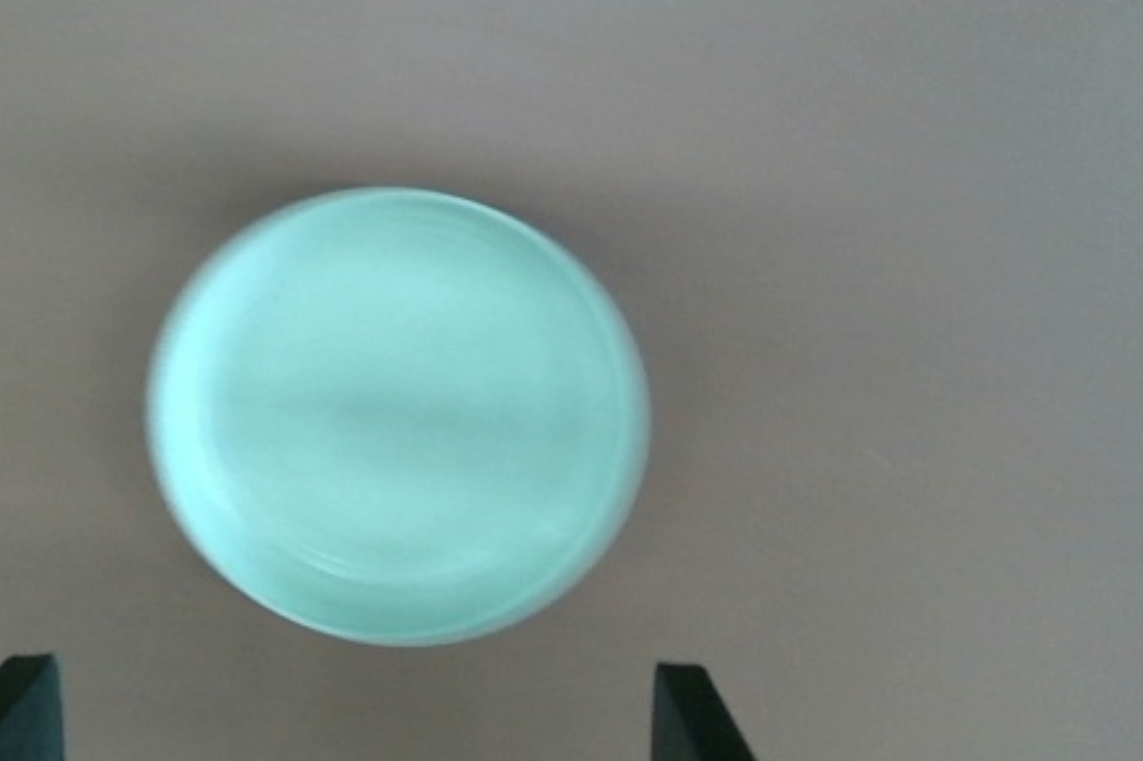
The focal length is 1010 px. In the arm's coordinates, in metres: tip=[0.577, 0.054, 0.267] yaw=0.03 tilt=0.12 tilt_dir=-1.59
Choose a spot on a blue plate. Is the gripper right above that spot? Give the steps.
Blue plate: at (401, 385)
Spot straight below the gripper: (403, 312)
Gap right in the image ≈ -0.002 m
Gap up in the image ≈ -0.032 m
Image right, in the arm's axes = (cos(yaw), sin(yaw)) = (cos(0.03), sin(0.03)) = (1.000, 0.030)
Image up, in the arm's axes = (-sin(yaw), cos(yaw)) = (-0.030, 1.000)
Move = gap right × image right + gap up × image up = -0.002 × (1.000, 0.030) + (-0.032) × (-0.030, 1.000) = (-0.001, -0.032) m
Goal = tip + move = (0.577, 0.054) + (-0.001, -0.032) = (0.576, 0.022) m
Length of the move = √((-0.001)² + (-0.032)²) = 0.032 m
Lined up (within 0.02 m)? 0.032 ≥ 0.02, so no
